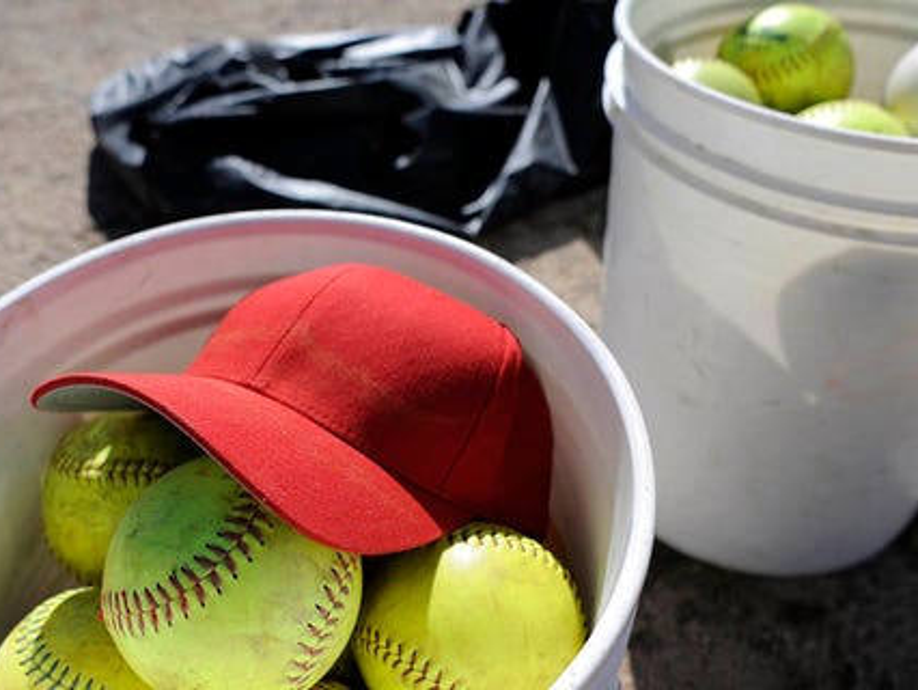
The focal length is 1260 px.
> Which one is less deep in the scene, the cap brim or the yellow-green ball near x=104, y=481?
The cap brim, by the look of it.
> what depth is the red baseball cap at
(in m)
It's about 0.541 meters away.
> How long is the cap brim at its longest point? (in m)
It's 0.168 meters long.
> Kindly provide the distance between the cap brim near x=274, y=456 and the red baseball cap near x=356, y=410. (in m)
Close to 0.053 meters.
